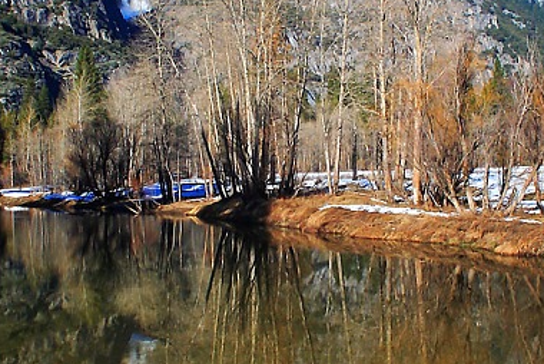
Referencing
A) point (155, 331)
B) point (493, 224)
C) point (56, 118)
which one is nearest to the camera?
point (155, 331)

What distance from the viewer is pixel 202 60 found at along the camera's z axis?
137 feet

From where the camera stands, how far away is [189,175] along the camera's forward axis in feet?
239

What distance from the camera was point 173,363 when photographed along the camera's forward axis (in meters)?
9.70

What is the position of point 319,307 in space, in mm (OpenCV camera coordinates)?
(897, 2318, 13768)

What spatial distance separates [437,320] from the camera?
12.2 metres

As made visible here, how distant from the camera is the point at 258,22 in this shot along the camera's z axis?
114ft

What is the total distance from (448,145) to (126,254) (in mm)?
11070

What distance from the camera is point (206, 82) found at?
40743 millimetres

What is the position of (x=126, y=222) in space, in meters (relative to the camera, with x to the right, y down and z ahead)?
(-7.28, 2.03, 37.41)

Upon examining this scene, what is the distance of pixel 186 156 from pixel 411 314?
53158 mm

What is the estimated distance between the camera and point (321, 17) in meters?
34.7

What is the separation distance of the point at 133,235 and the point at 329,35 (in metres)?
14.4

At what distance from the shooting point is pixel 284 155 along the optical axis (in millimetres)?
36474

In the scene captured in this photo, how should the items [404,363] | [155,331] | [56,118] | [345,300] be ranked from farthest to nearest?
[56,118]
[345,300]
[155,331]
[404,363]

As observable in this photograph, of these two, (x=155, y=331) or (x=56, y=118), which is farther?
(x=56, y=118)

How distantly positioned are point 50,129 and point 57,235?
38.5 metres

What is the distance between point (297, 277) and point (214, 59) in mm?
22498

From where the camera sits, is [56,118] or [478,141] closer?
[478,141]

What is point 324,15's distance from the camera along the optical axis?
35007 millimetres

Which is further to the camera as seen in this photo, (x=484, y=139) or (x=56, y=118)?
(x=56, y=118)

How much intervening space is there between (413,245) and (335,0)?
606 inches

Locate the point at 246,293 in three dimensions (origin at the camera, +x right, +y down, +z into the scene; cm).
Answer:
(-52, 231, 1557)
